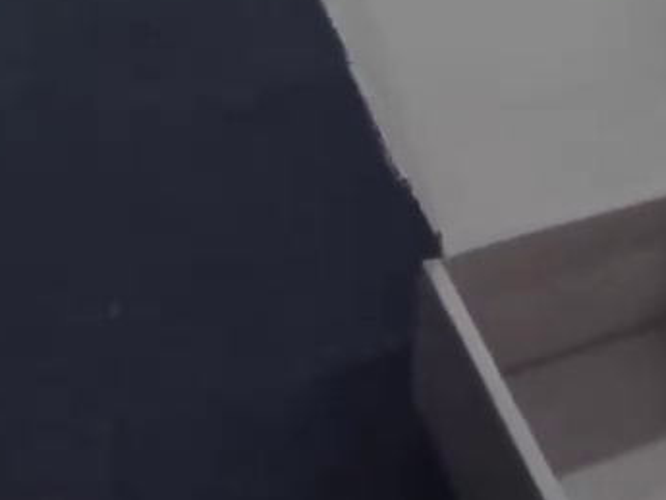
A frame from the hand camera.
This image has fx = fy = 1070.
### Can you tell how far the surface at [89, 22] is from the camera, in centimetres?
Maybe 57.3 cm.

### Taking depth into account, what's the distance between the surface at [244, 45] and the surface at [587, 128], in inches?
Close to 9.4 in.

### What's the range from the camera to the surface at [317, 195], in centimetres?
The depth is 48.8 cm.

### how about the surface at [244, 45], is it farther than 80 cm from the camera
nope

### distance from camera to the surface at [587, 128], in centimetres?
The surface at [587, 128] sits about 37.3 cm away.

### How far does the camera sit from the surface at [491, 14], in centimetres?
About 37.7 cm.

